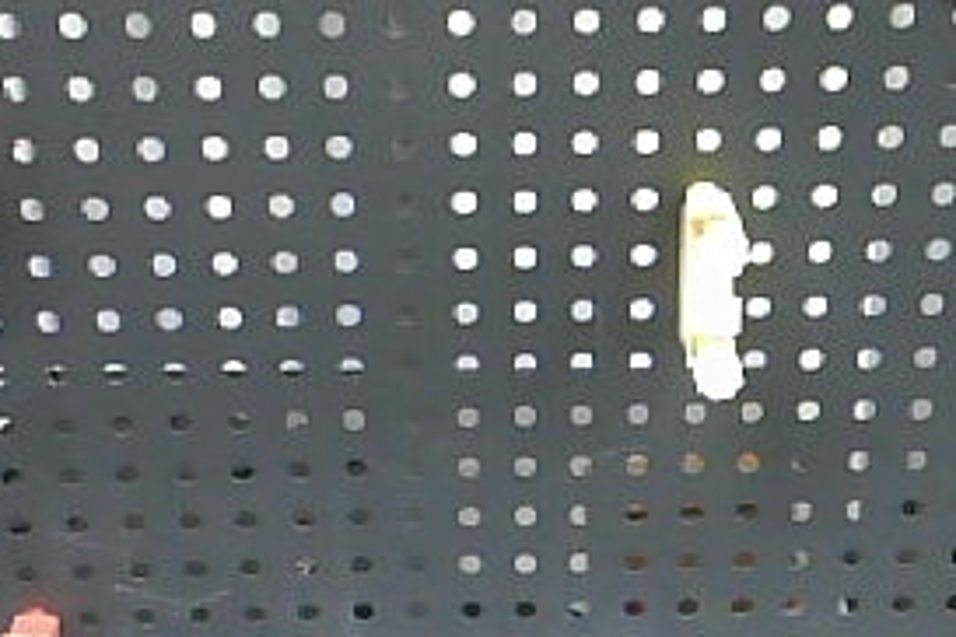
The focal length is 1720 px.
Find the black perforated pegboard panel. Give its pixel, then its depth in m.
(162, 348), 0.462 m
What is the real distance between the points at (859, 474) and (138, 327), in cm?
20.3
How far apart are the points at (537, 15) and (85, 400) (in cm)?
16.0
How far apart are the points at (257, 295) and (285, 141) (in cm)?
4.3
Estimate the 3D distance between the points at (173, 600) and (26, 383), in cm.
7.8
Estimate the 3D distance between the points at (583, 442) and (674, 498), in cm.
3.2
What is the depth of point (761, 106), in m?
0.44
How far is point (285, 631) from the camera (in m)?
0.50
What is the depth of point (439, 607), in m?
0.50
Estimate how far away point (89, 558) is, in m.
0.49
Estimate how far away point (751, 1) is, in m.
0.43
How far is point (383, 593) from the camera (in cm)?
50.1
